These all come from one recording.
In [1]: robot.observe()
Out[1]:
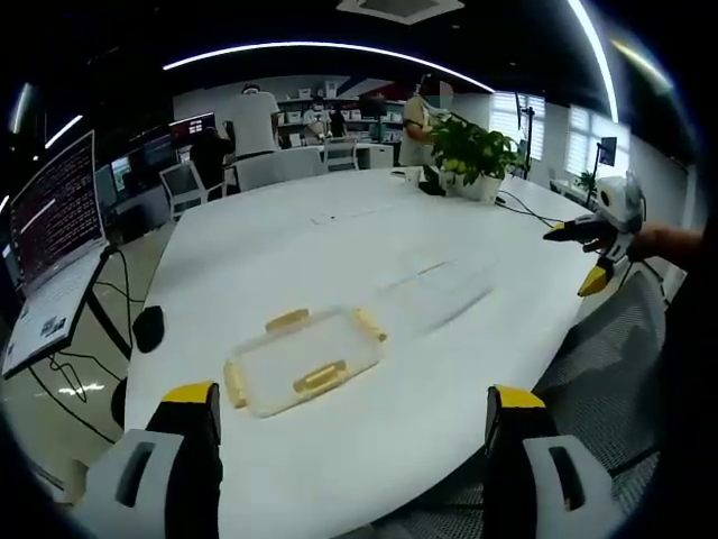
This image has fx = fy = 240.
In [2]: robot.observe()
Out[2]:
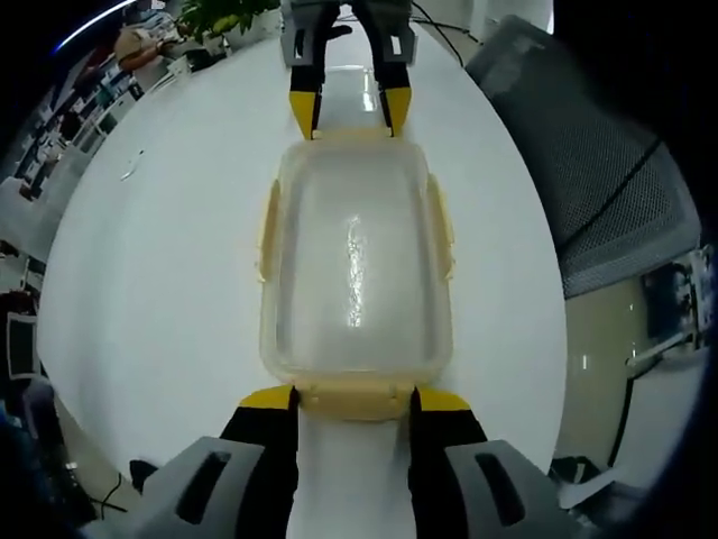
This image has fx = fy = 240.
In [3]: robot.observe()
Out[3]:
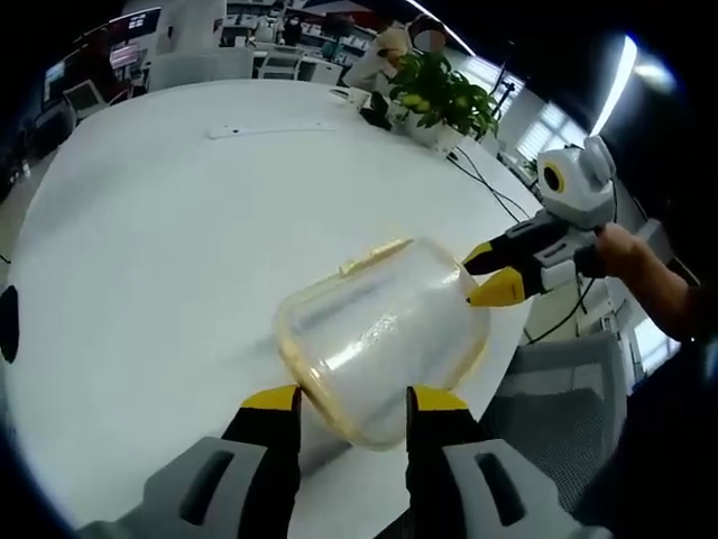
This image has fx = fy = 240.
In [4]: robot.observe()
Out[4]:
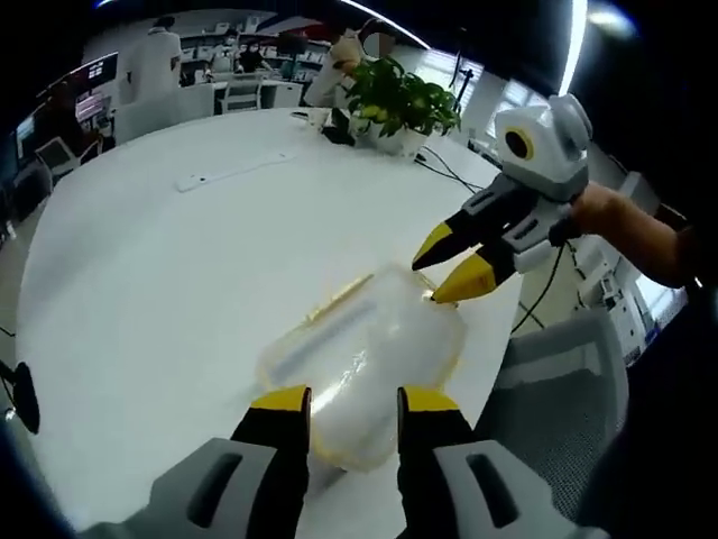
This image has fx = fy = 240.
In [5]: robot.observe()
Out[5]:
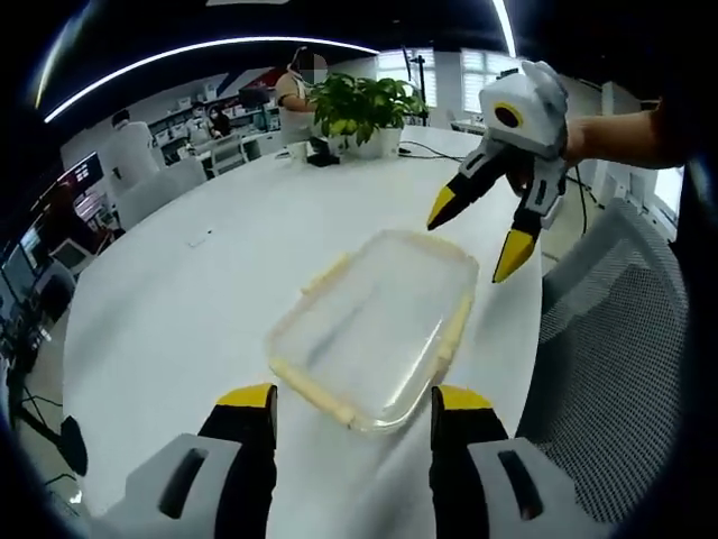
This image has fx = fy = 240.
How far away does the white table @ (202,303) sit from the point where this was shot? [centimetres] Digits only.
27.8
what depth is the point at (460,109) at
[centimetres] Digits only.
377.3
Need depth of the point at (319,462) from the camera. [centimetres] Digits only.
14.0
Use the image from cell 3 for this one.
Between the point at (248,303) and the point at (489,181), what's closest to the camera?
point at (248,303)
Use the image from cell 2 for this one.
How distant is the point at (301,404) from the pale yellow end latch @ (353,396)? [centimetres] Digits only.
2.9
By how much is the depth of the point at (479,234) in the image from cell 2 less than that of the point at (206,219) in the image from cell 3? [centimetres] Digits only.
5.6
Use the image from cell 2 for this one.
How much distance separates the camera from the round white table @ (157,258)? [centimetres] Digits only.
17.7
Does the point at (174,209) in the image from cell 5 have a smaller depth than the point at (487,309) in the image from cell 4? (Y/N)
N
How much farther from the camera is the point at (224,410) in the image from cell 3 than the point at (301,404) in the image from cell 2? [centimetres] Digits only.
2.6
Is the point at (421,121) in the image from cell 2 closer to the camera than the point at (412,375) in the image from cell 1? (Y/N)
Y
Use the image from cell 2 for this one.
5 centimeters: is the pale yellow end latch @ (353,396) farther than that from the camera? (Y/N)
Y
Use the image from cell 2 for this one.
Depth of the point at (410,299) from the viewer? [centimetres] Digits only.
13.7
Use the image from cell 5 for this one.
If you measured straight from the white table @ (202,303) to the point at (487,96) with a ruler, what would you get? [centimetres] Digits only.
40.2
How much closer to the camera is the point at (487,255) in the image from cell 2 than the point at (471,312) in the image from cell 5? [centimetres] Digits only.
7.5
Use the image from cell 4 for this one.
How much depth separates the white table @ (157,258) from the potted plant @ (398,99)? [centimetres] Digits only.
30.8
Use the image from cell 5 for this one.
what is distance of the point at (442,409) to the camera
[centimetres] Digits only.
8.2
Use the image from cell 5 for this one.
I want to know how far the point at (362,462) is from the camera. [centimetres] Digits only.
13.9
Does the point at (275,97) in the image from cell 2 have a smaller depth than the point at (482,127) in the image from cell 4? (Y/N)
Y
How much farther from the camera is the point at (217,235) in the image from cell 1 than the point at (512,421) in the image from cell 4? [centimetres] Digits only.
36.5
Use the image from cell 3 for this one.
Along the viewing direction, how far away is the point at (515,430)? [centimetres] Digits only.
20.5
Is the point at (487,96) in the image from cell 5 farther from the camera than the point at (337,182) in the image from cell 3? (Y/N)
N
